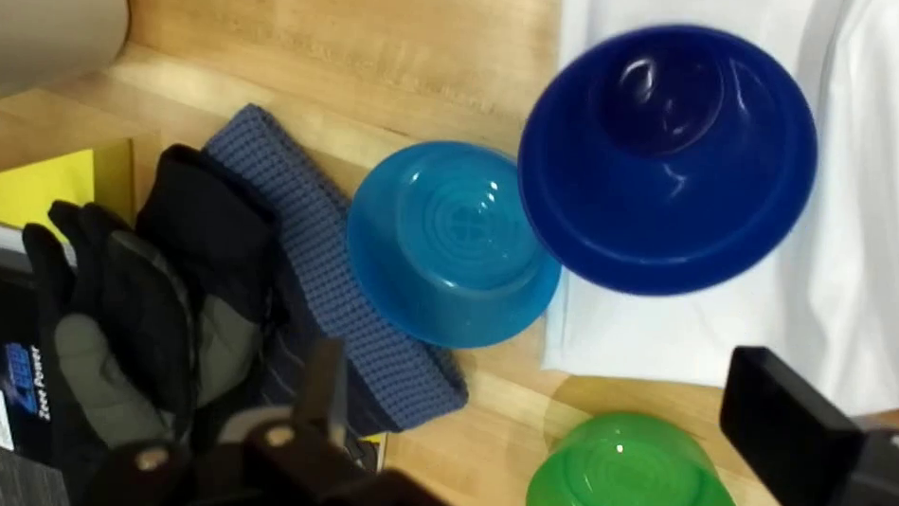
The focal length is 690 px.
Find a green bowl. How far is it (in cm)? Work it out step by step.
Location: (623, 480)
Edge pixels: (540, 468), (716, 476)
Size in the image = √((716 - 540)² + (476 - 468)²) = 176 px
Real size ≈ 10.3 cm
Depth = focal length · real size / size in the image = 690 · 10.3 / 176 = 40.4 cm
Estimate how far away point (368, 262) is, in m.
0.404
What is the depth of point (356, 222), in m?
0.389
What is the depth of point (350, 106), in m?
0.403
